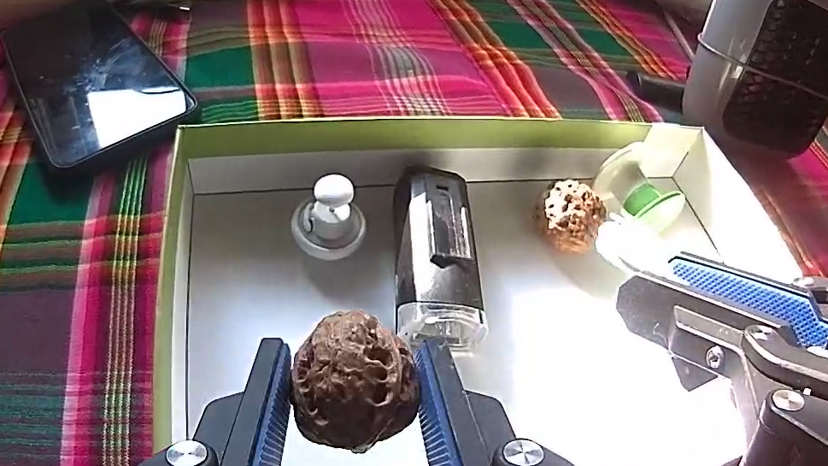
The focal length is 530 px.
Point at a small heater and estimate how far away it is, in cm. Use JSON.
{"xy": [776, 49], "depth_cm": 20.7}
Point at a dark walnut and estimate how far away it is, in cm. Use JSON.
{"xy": [355, 388], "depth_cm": 9.8}
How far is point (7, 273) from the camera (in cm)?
16.8
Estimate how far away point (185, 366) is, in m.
0.15
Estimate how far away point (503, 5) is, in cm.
34.8
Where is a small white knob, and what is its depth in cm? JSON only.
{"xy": [329, 215], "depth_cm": 17.3}
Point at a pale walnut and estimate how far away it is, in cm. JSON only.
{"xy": [572, 215], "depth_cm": 18.5}
